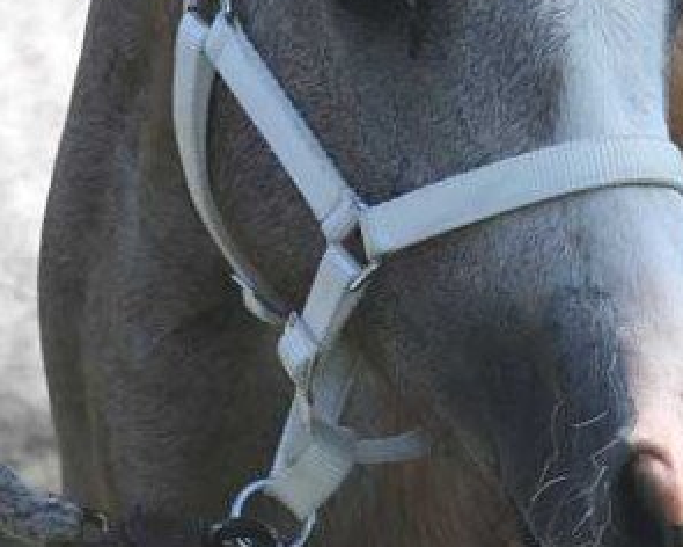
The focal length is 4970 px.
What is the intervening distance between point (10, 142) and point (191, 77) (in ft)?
8.67

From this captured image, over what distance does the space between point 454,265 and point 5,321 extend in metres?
3.17

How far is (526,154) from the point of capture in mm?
4677

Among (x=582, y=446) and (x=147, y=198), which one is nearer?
(x=582, y=446)

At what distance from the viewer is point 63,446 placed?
622cm

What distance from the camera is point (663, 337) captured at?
14.7ft

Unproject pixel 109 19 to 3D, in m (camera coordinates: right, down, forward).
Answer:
(-0.27, -0.29, 5.75)

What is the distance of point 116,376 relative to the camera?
5748 millimetres

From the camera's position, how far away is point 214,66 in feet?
17.1

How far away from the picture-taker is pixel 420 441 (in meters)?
5.32

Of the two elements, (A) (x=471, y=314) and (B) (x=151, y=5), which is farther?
(B) (x=151, y=5)

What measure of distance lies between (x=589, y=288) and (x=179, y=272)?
1100 mm

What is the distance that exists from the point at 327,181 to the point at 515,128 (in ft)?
1.07

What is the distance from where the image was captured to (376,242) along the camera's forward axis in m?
4.86

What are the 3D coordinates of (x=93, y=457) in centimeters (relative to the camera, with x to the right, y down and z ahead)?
(-30, 22, 601)

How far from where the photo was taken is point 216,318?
5656 millimetres

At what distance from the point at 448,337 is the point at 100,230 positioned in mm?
1092

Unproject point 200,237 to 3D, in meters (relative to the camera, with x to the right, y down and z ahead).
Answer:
(-0.16, -0.04, 5.57)

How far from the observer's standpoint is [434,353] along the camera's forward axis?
4.90 m

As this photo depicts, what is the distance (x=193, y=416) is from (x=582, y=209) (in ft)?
3.70
